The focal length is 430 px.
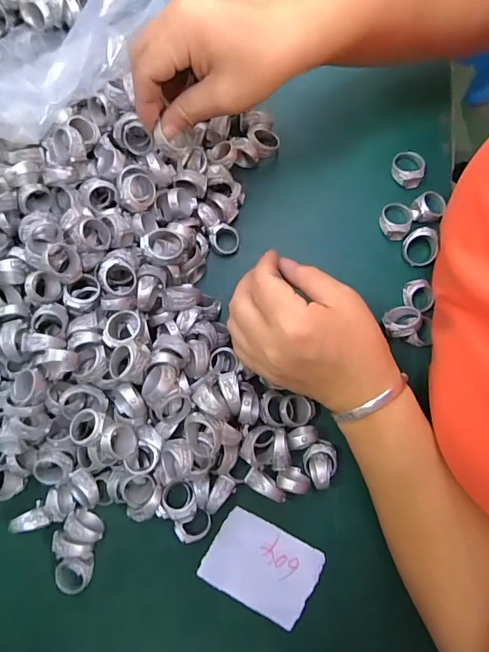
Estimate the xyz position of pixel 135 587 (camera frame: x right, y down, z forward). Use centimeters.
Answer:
(-8.0, 19.2, 31.6)

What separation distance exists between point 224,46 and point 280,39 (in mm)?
36

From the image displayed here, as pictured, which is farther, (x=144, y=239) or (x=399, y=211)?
(x=399, y=211)

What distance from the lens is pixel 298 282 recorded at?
0.289 metres

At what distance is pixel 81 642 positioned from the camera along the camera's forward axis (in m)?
0.307

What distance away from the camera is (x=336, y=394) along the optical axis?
272mm

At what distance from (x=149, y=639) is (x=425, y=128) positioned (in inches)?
17.93

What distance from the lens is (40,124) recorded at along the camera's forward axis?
310 mm

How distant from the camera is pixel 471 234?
0.262 m

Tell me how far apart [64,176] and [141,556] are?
0.921 ft

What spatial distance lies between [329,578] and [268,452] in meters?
0.127

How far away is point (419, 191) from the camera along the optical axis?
0.360m

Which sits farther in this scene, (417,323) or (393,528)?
(417,323)

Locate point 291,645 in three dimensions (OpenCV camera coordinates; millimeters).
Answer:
(35, 238, 321)

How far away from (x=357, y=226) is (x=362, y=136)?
80 mm

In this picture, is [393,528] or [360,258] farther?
[360,258]

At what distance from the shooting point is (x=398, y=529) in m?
0.277

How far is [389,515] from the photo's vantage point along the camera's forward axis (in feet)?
0.916

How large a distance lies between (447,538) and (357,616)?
13.9 cm

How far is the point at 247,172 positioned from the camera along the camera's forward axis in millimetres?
370

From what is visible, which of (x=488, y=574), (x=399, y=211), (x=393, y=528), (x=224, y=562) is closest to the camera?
(x=488, y=574)

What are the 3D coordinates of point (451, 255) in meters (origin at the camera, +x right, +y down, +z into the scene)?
(0.133, -0.045, 0.276)

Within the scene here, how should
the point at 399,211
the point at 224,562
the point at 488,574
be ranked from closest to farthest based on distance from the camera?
1. the point at 488,574
2. the point at 224,562
3. the point at 399,211
